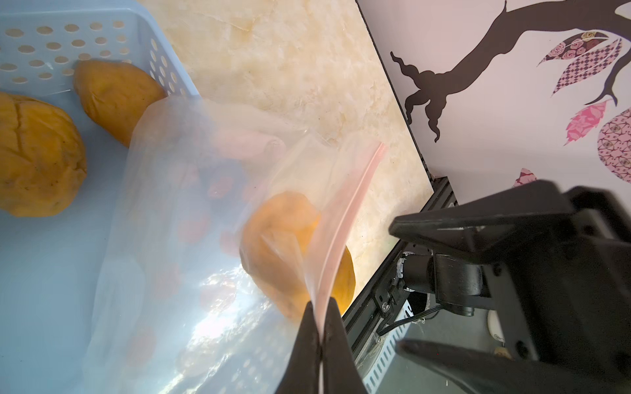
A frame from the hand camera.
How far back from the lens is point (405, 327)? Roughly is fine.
431 mm
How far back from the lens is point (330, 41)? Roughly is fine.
440 mm
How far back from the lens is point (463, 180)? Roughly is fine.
583 mm
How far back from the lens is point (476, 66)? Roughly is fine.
471 mm
